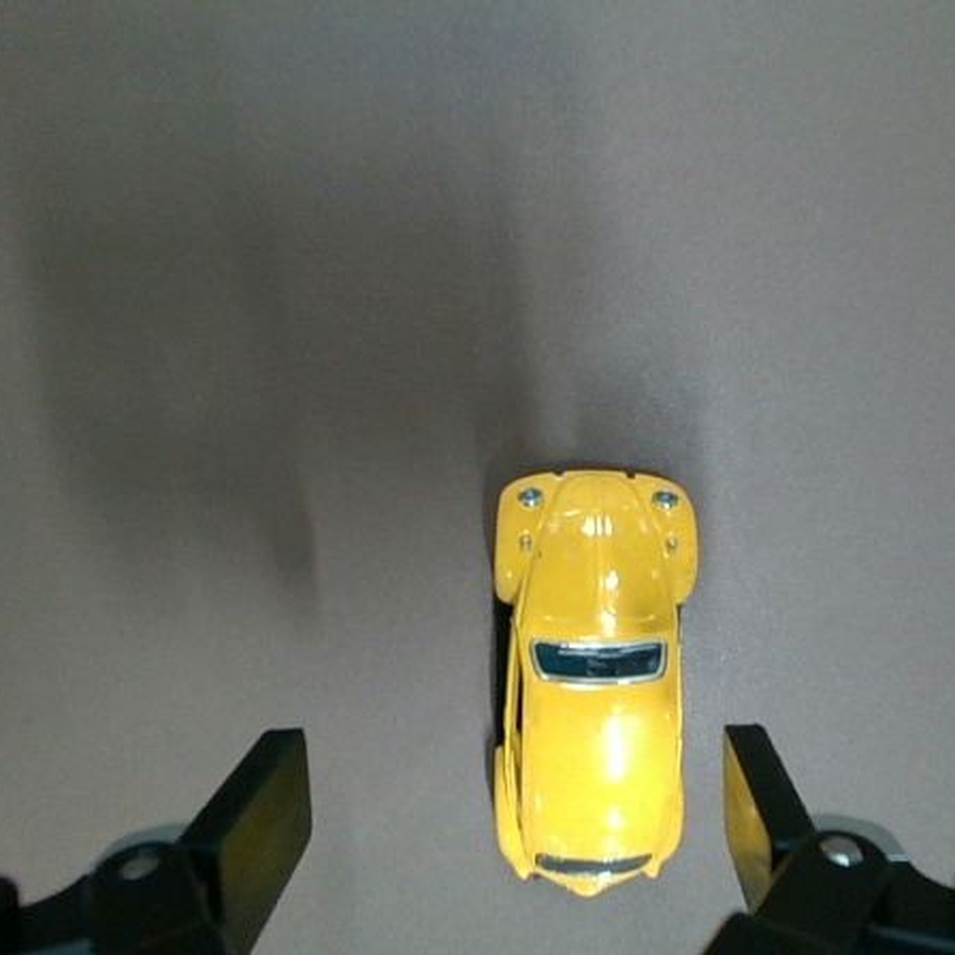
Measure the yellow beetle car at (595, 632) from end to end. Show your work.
True size ≈ 9.5 cm
Edge pixels: (593, 894), (597, 470)
Size in the image = √((597 − 593)² + (894 − 470)²) = 424 px
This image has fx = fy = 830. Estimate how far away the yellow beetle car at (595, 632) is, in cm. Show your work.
Depth = focal length × true size / size in the image = 830 × 9.5 / 424 = 18.6 cm
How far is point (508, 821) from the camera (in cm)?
18.8
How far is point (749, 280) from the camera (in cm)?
19.8
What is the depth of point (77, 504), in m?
0.193
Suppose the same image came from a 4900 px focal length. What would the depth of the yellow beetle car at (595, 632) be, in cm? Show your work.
Depth = focal length × true size / size in the image = 4900 × 9.5 / 424 = 109.8 cm
